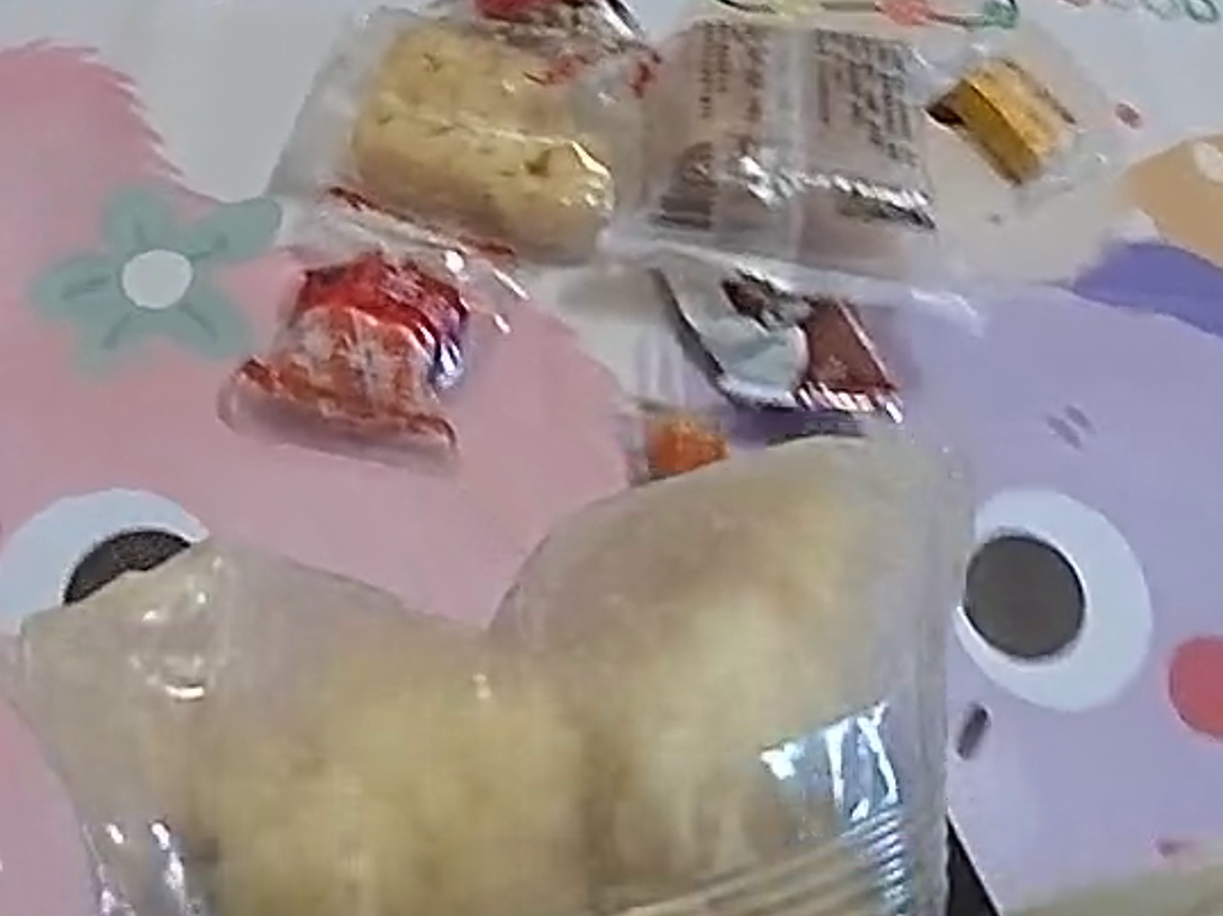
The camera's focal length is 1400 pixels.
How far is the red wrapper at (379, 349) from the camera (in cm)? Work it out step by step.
Real size ≈ 5.2 cm
Endpoints: (277, 333), (463, 363)
Apparent size = √((463 - 277)² + (363 - 333)²) = 188 px
Distance from the camera = focal length × real size / apparent size = 1400 × 5.2 / 188 = 38.7 cm
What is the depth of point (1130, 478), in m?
0.41
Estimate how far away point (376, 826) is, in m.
0.08
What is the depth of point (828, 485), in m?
0.10
